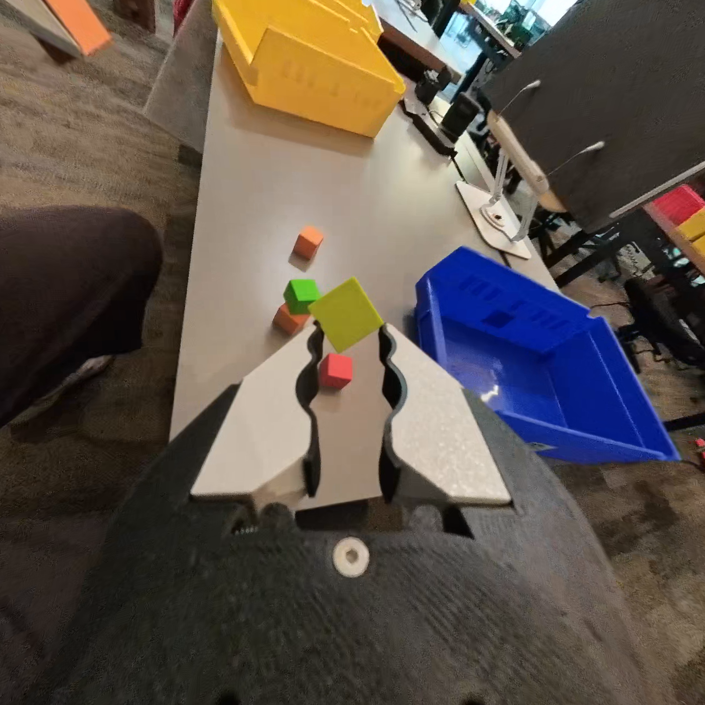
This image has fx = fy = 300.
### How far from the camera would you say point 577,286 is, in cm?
~265.4 cm

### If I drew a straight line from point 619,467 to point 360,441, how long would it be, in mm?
~2019 mm

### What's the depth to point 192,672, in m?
~0.039 m

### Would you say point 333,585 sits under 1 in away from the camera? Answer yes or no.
no

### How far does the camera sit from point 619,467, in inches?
~63.0 in

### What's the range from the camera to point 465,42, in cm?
~449.9 cm

